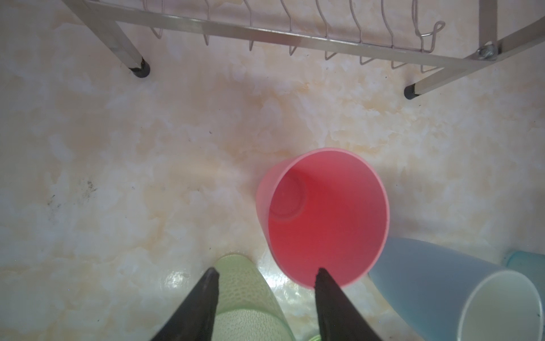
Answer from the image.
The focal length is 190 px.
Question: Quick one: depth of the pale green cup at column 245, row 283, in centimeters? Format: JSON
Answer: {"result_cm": 13.4}

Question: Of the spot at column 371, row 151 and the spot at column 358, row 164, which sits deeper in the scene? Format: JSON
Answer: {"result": "spot at column 371, row 151"}

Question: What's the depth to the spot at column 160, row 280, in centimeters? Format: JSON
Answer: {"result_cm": 19.1}

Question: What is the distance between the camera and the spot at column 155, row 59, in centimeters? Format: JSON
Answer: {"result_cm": 18.8}

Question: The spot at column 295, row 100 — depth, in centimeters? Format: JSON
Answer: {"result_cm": 21.5}

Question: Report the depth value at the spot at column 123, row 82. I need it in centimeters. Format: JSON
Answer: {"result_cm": 18.3}

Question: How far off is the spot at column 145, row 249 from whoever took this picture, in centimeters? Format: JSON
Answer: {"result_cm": 18.8}

